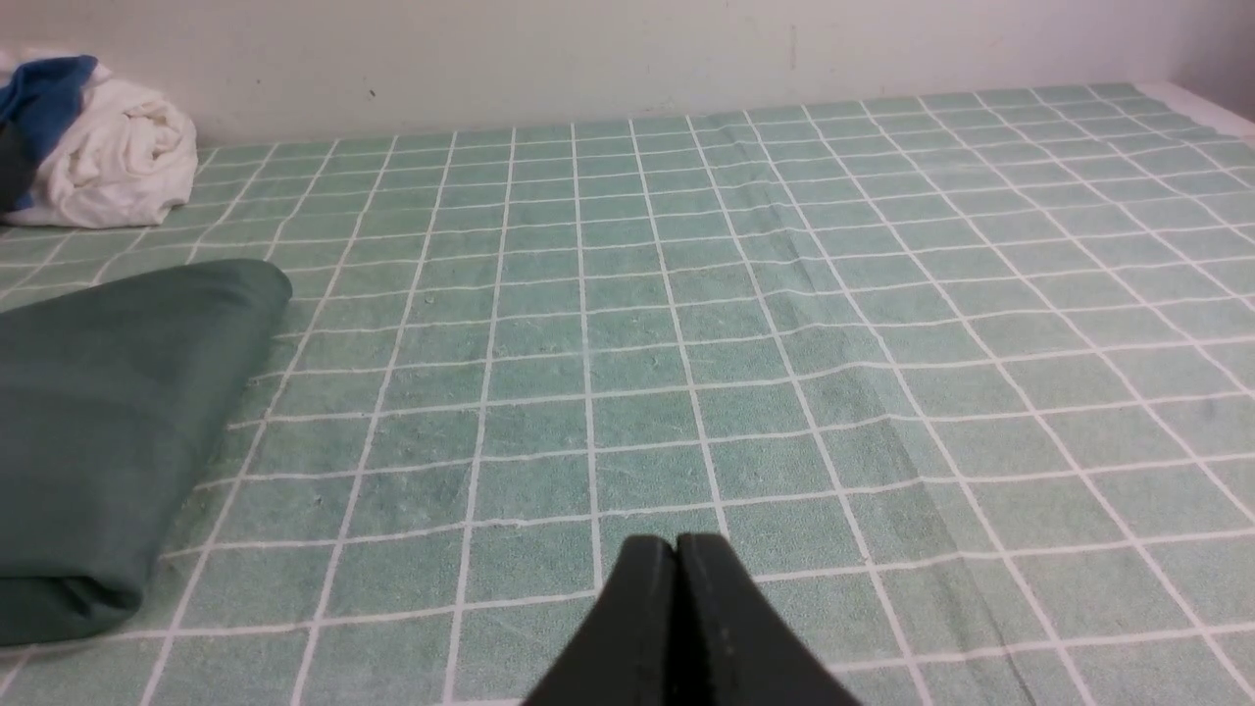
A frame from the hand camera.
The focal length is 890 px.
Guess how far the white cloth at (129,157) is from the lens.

64.7 centimetres.

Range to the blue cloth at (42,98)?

64.5 centimetres.

